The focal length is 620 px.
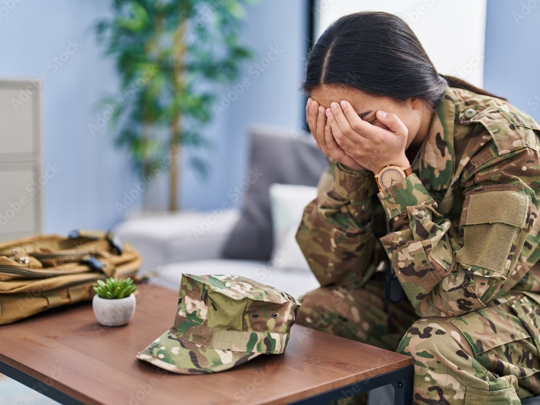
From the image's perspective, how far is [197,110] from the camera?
311cm

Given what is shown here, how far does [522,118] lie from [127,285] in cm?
85

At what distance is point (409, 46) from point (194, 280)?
0.60 m

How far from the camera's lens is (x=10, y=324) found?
123 cm

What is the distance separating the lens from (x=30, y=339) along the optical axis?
114 centimetres

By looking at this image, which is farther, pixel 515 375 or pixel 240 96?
pixel 240 96

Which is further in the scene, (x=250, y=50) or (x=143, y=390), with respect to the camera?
(x=250, y=50)

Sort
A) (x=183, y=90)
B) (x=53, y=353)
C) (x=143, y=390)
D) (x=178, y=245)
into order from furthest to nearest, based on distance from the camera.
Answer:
(x=183, y=90), (x=178, y=245), (x=53, y=353), (x=143, y=390)

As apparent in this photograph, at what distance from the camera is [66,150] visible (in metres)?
3.15

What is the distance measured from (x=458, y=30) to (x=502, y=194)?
1464 mm

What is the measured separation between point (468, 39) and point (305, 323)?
4.76ft

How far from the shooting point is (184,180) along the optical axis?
11.9 feet

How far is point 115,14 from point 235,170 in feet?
3.53

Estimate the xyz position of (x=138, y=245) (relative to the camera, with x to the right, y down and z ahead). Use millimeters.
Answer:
(-463, 152, 2184)

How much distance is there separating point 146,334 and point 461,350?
58 cm

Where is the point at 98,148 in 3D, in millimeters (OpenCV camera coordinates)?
(-901, -283, 3262)

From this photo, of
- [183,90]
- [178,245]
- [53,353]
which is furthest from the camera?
[183,90]

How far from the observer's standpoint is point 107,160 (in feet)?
10.9

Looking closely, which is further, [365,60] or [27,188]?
[27,188]

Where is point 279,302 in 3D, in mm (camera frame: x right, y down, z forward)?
(15, 168, 1045)

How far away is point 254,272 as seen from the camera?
2.03 meters

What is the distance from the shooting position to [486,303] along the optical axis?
115cm

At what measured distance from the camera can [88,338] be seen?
1146mm
